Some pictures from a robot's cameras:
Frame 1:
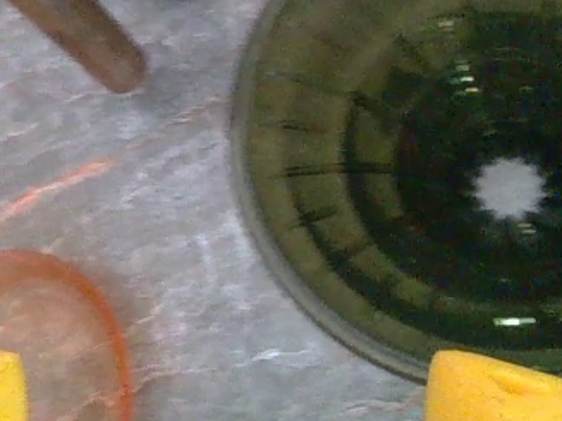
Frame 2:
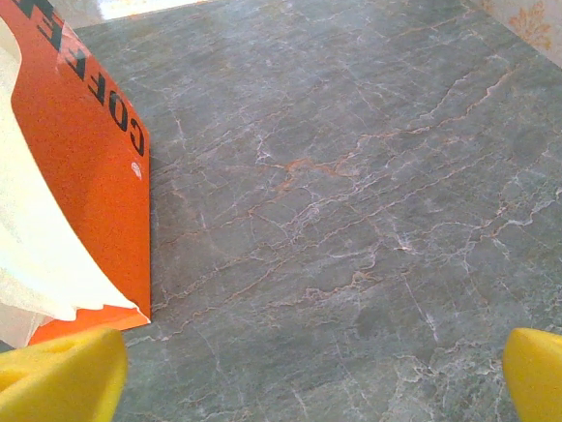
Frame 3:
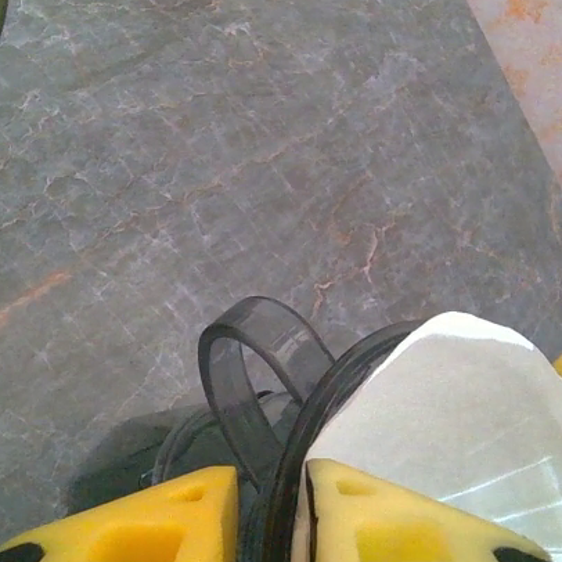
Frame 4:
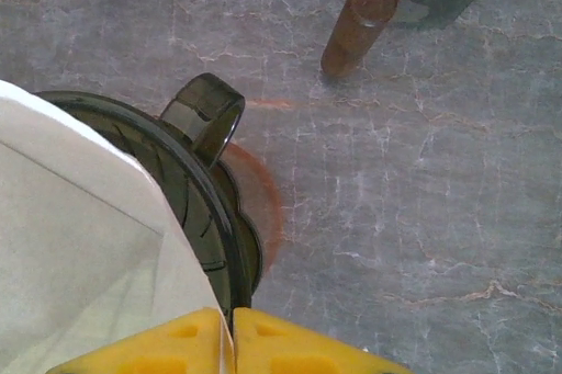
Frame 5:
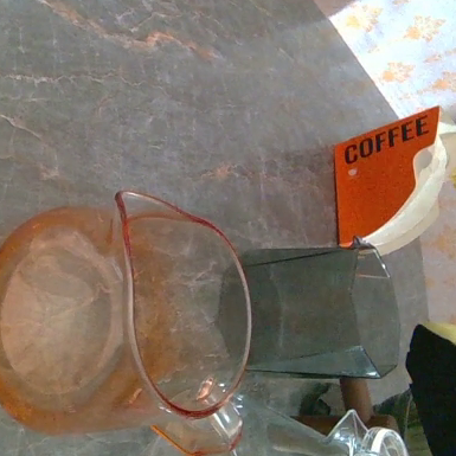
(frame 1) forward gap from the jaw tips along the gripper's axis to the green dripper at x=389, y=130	9.1 cm
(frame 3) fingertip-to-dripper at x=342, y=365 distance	3.0 cm
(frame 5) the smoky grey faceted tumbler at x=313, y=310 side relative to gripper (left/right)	right
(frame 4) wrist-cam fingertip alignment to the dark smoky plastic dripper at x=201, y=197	left 0.7 cm, up 1.7 cm
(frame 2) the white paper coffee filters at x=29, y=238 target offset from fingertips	left 9.7 cm, up 0.6 cm, forward 4.1 cm
